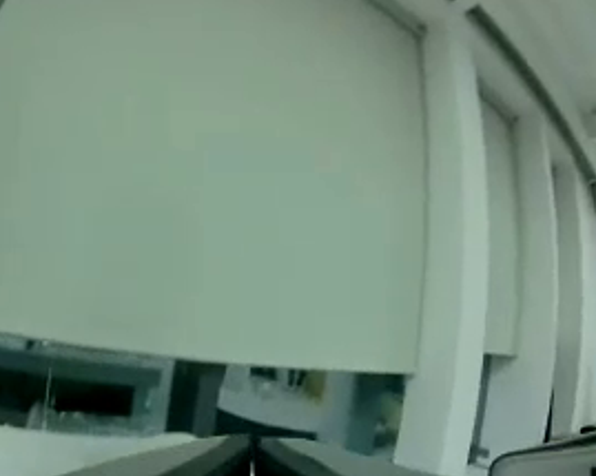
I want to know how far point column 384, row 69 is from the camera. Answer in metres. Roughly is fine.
1.34 metres
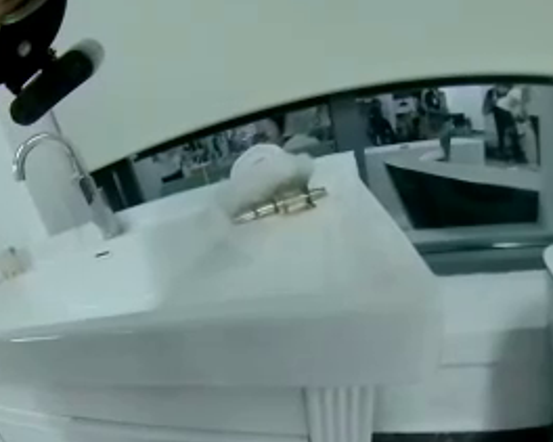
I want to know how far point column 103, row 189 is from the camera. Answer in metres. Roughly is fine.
0.99 metres
